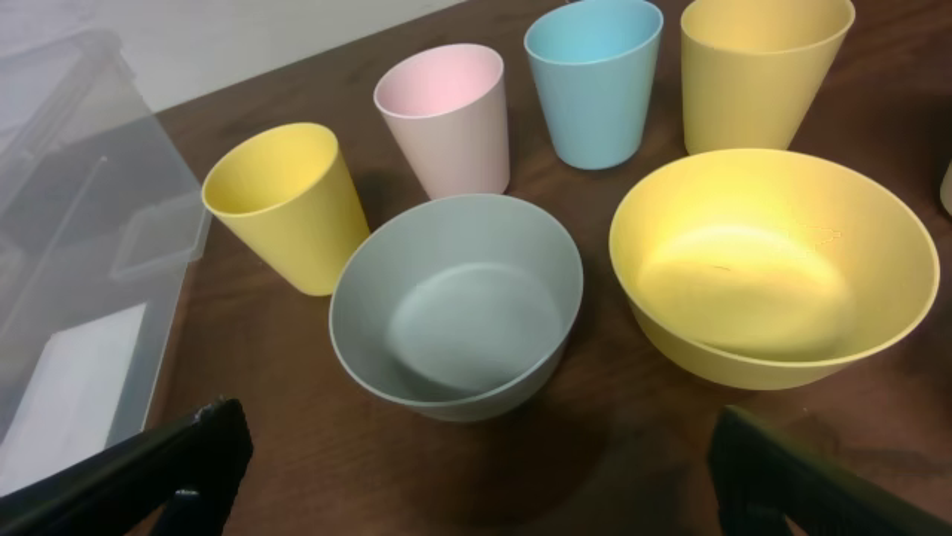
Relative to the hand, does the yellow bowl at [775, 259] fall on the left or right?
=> Right
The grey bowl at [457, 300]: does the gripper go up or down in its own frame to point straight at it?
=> Down
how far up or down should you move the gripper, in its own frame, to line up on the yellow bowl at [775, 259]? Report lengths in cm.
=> 2.7 centimetres down
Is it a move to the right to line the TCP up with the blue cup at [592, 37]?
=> Yep
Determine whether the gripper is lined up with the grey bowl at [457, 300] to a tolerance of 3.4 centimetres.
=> Nope
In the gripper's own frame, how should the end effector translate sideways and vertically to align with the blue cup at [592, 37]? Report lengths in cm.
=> 7.4 centimetres right, 7.6 centimetres up
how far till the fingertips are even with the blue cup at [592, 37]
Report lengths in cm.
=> Around 26.1 centimetres
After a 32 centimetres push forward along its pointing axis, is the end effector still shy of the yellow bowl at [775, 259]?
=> Nope
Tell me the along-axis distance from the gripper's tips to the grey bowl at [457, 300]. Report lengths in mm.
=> Around 169 millimetres
